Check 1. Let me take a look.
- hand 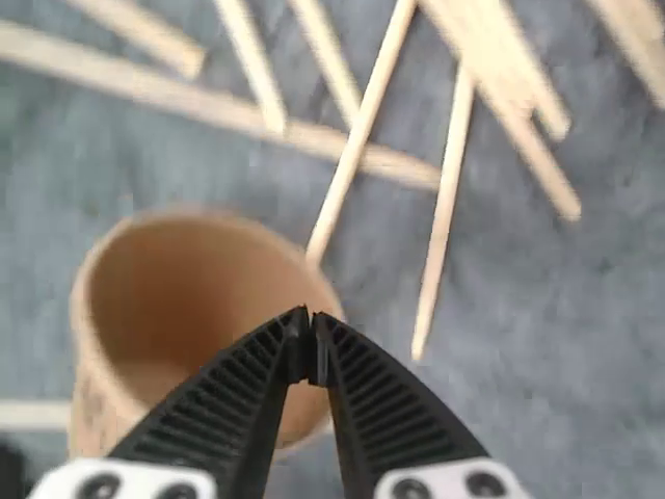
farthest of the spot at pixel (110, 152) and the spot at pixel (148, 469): The spot at pixel (110, 152)
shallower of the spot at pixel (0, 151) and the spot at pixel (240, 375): The spot at pixel (240, 375)
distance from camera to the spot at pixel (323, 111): 0.153 m
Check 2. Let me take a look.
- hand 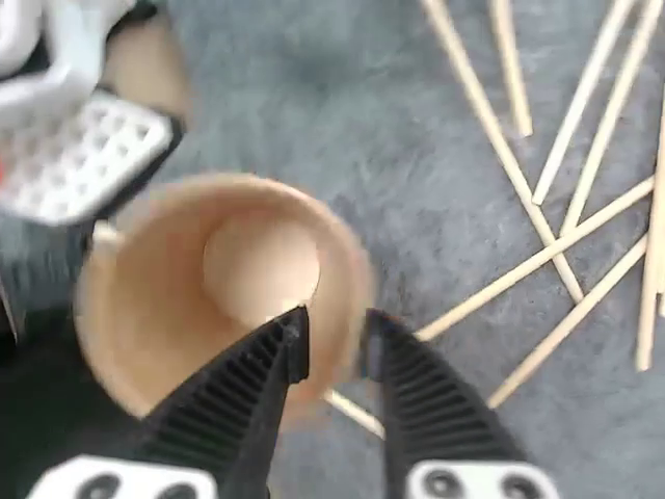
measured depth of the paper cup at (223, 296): 0.210 m
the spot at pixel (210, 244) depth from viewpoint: 0.205 m
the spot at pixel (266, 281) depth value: 0.210 m
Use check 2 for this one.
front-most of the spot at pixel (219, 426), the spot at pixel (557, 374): The spot at pixel (219, 426)
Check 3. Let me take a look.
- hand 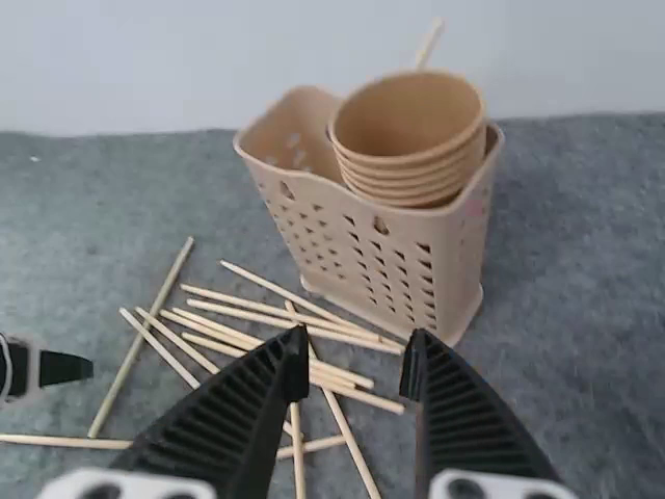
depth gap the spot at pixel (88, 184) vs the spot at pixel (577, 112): 0.086 m
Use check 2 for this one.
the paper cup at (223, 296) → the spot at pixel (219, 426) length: 0.124 m
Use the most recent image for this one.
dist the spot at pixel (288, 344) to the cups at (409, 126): 0.197 m
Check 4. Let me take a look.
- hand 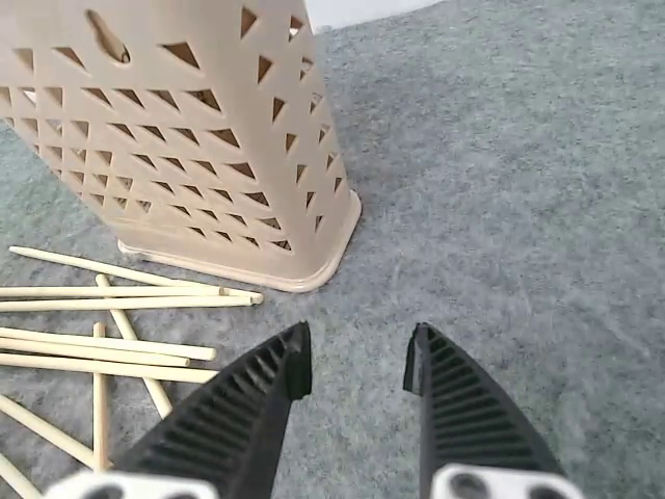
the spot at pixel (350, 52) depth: 0.368 m
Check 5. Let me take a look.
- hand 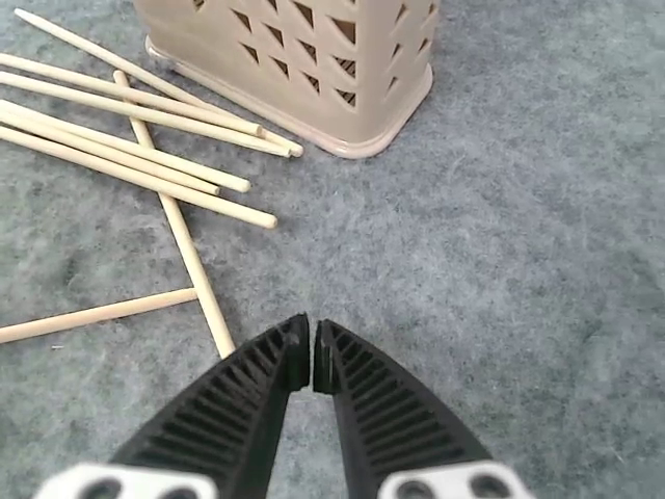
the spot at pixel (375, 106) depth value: 0.187 m
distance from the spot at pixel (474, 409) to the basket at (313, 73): 0.135 m
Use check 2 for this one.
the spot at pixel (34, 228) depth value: 0.198 m
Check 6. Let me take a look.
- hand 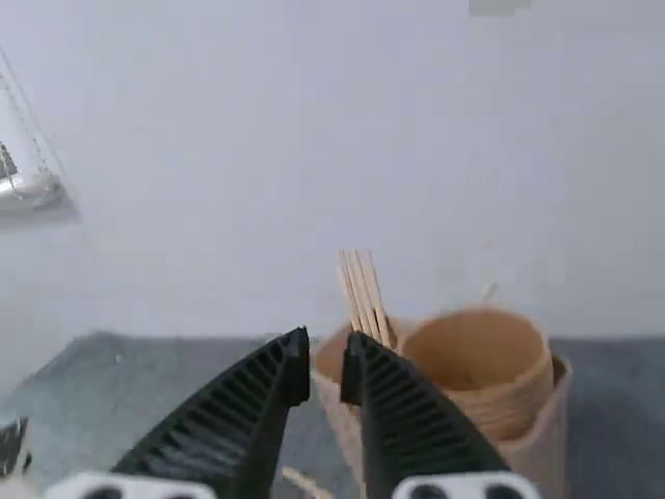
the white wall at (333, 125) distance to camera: 0.473 m
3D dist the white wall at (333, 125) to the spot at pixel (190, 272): 0.299 m
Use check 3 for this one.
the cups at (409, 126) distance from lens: 0.281 m
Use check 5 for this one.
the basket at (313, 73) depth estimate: 0.179 m
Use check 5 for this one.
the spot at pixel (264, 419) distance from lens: 0.095 m
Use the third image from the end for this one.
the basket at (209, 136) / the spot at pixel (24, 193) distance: 0.249 m
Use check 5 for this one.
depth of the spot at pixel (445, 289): 0.180 m
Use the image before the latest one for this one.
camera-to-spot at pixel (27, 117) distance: 0.215 m
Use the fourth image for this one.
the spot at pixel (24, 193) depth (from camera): 0.336 m
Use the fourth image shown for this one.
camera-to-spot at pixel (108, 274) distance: 0.265 m
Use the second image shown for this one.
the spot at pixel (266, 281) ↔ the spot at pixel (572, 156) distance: 0.150 m
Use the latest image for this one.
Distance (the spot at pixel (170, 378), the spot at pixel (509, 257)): 0.442 m
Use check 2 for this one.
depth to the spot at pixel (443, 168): 0.210 m
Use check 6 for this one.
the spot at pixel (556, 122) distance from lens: 0.411 m
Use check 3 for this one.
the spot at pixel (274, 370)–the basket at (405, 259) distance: 0.166 m
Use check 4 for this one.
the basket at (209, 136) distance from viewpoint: 0.164 m
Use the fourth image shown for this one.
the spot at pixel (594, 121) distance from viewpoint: 0.258 m
